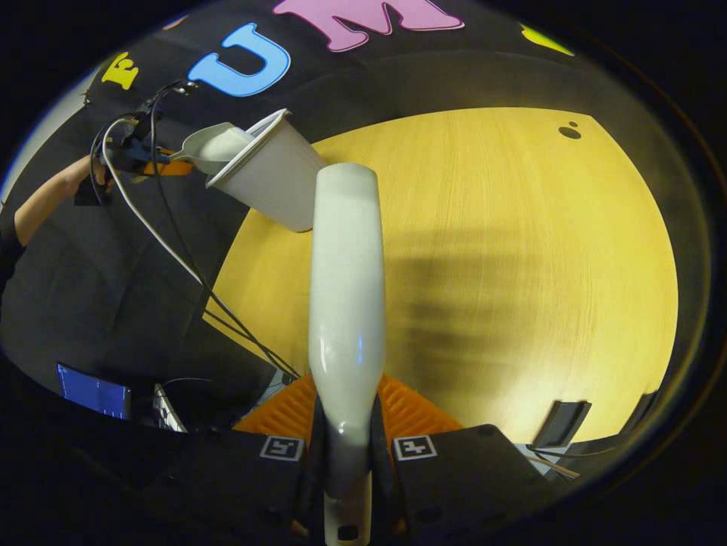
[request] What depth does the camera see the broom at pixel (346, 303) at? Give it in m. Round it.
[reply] 0.10 metres
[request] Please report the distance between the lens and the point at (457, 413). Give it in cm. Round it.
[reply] 24 centimetres
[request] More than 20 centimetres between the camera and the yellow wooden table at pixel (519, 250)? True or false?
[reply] true
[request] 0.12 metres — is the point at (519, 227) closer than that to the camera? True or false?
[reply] false
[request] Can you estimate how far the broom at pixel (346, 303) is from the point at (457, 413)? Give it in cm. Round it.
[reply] 26 centimetres
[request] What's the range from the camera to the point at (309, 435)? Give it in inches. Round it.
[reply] 3 inches
